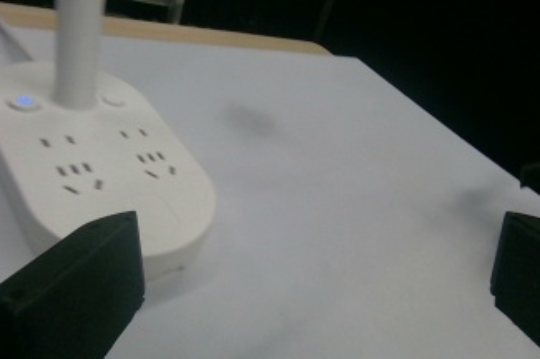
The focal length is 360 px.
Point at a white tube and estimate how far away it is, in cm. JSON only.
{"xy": [80, 42], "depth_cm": 19.8}
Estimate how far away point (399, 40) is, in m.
1.256
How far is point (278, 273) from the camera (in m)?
0.241
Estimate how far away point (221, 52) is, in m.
0.452
